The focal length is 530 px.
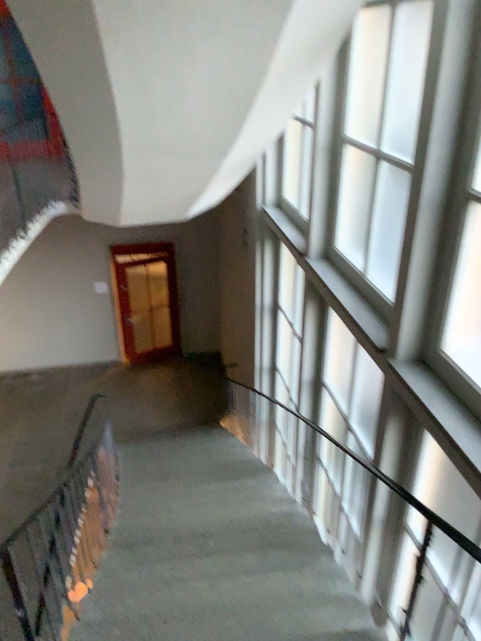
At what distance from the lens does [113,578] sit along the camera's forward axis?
3537 mm

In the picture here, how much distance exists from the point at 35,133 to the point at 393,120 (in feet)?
9.25

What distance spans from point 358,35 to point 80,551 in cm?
344

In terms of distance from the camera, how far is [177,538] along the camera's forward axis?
13.7 ft

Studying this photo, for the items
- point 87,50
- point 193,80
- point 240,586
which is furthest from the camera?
point 240,586

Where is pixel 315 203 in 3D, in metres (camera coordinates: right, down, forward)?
(0.61, -0.89, 4.27)

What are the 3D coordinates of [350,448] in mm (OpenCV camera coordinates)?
(944, 1143, 4512)

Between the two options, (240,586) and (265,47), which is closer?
(265,47)

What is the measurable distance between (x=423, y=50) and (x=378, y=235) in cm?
122

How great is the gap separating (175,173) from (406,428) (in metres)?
2.48

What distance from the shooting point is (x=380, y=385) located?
3283mm

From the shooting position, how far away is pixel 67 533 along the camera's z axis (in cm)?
277

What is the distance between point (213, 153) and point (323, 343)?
6.64 feet

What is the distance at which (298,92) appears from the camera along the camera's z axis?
3.05 m

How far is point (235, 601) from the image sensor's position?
3117 millimetres

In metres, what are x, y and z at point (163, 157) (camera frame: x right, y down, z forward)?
(-0.53, -1.09, 3.71)

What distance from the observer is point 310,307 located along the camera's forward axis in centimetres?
481

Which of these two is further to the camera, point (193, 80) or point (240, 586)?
point (240, 586)

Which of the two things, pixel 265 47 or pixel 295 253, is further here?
pixel 295 253

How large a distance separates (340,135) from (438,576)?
9.87ft

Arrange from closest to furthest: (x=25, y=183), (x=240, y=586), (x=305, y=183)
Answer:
(x=240, y=586) < (x=305, y=183) < (x=25, y=183)

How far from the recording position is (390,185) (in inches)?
132

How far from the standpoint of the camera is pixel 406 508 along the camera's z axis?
274 centimetres
